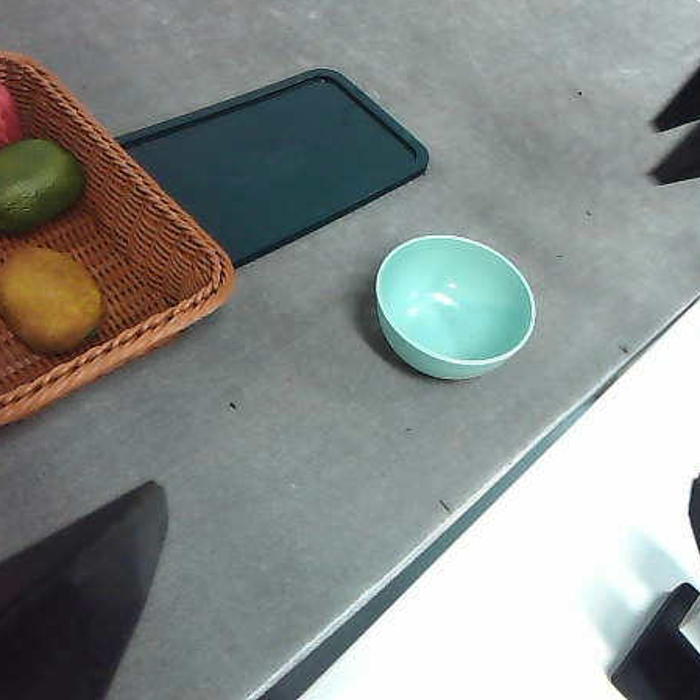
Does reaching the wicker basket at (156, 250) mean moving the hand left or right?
Left
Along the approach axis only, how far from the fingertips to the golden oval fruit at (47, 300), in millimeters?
305 mm
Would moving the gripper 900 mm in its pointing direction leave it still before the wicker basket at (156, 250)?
No
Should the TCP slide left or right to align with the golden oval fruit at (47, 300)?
Left
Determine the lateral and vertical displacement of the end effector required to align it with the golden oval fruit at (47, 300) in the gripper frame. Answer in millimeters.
Left 234 mm, then down 65 mm
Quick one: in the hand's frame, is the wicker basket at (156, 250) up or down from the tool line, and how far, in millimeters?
Down 52 mm
